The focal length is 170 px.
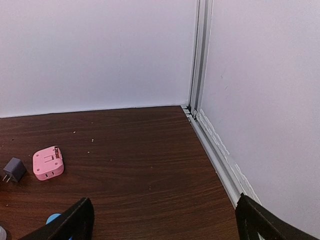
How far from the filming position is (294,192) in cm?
15.6

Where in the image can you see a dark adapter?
[14, 169]

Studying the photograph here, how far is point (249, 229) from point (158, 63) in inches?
16.41

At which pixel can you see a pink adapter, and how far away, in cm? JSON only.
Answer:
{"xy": [48, 162], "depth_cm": 24.1}

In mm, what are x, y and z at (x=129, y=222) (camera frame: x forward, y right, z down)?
(187, -43, 133)

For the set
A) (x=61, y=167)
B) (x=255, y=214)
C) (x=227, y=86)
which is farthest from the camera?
(x=227, y=86)

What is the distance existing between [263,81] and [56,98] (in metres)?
0.500

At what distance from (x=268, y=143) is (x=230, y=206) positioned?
0.108 m

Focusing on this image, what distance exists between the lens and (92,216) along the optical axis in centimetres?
8.9

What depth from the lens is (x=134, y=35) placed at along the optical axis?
382 millimetres

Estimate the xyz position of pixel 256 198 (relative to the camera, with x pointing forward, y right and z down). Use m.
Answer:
(0.233, 0.159, 0.134)

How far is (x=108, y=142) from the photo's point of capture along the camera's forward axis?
32.4cm

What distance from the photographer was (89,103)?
449 millimetres

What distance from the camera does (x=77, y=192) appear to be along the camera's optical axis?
0.218 m

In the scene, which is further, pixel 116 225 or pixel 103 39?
pixel 103 39

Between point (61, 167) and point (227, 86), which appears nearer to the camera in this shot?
point (61, 167)

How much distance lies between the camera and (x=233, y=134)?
1.053 ft

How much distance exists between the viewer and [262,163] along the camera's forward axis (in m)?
0.231

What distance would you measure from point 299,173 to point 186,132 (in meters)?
0.240
